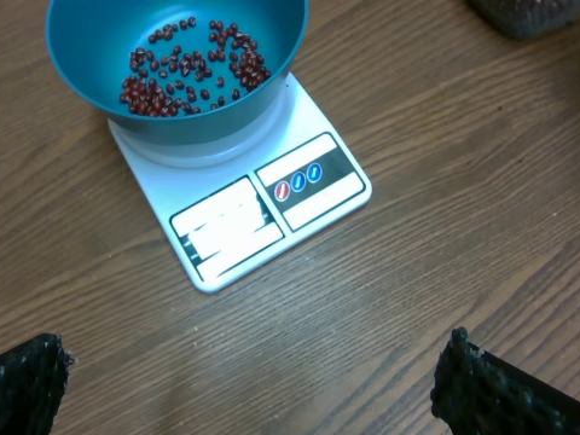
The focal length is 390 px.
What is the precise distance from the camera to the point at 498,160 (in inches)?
13.14

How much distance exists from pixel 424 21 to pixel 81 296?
38.8 centimetres

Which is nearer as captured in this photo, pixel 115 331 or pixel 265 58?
pixel 115 331

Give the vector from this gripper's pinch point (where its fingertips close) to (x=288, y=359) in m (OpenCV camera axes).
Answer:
(0.007, 0.065, 0.178)

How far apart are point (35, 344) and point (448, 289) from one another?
0.28m

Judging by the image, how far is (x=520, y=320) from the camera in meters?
0.29

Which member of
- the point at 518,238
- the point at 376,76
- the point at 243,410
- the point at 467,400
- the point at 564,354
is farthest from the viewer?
the point at 376,76

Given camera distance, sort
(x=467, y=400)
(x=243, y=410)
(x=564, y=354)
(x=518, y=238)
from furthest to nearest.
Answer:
(x=518, y=238)
(x=564, y=354)
(x=243, y=410)
(x=467, y=400)

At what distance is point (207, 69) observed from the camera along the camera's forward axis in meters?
0.30

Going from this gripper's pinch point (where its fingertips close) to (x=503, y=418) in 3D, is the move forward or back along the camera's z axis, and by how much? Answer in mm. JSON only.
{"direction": "back", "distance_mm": 19}

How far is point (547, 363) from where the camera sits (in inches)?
11.08

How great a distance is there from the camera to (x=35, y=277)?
11.08 inches

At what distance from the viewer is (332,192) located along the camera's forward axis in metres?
0.30

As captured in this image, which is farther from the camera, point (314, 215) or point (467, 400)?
point (314, 215)

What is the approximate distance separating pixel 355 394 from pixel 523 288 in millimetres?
146

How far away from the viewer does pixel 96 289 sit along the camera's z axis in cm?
28.1

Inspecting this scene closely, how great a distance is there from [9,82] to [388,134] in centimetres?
34.7

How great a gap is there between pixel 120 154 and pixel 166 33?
4.16 inches

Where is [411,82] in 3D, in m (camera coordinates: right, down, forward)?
(0.107, -0.120, 0.357)

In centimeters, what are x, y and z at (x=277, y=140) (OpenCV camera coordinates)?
(-1.1, -5.9, 30.5)

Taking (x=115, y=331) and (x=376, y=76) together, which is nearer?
(x=115, y=331)

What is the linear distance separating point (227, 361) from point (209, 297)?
0.153ft

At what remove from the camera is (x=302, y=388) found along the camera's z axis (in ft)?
0.88

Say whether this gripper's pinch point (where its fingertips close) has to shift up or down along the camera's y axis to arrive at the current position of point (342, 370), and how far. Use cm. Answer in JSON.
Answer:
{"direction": "down", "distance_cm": 7.1}

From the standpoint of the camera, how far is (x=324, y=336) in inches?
10.99

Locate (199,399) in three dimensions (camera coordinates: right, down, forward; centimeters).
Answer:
(-6.1, 12.3, 26.0)

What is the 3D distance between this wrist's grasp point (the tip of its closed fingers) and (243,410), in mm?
192
